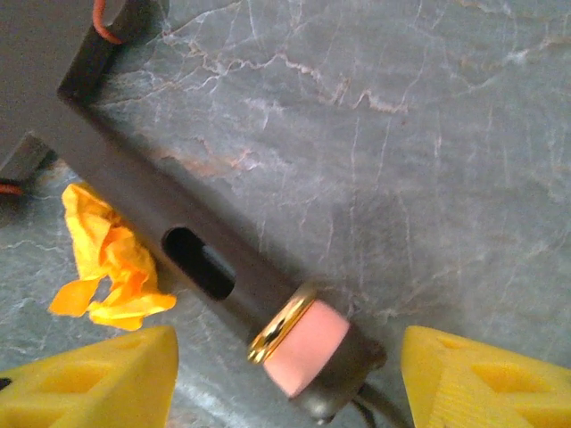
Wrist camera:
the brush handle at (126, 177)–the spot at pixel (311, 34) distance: 8 cm
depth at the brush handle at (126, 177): 11 cm
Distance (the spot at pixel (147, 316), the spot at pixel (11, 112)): 9 cm
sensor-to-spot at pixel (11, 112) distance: 13 cm
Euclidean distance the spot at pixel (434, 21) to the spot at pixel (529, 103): 4 cm
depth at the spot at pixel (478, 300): 11 cm
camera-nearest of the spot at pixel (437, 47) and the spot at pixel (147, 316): the spot at pixel (437, 47)
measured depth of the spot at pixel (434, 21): 11 cm
